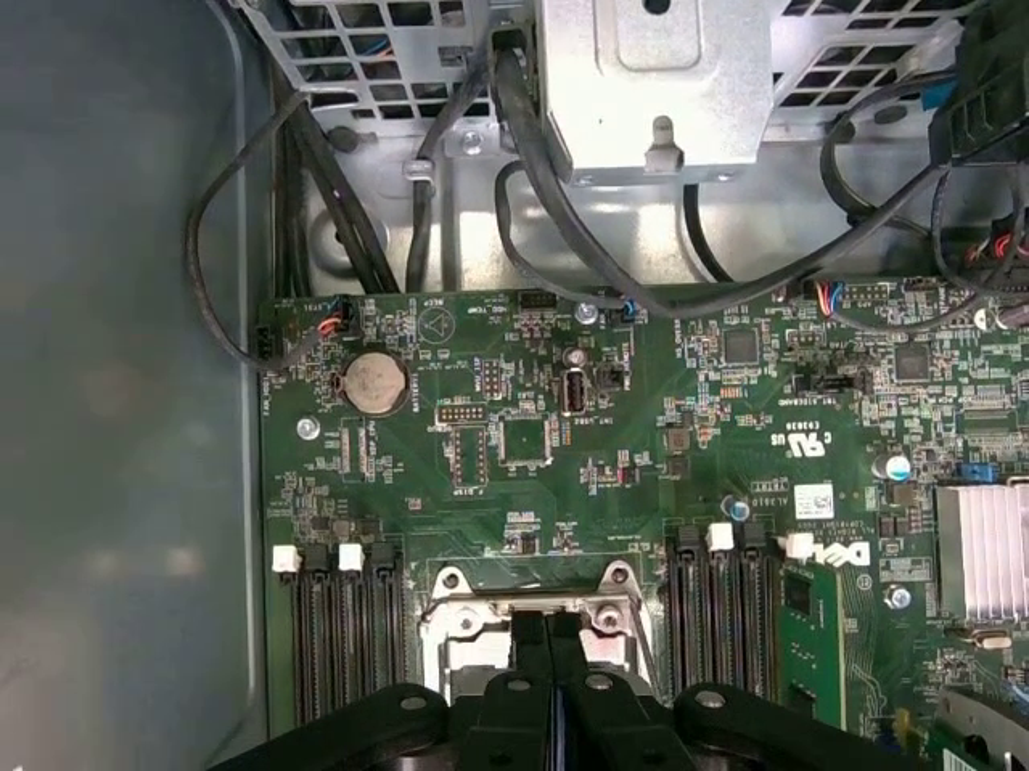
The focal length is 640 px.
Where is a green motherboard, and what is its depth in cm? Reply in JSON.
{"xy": [526, 440], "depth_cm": 21.4}
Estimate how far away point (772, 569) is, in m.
0.20
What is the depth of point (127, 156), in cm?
14.8
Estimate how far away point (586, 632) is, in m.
0.20
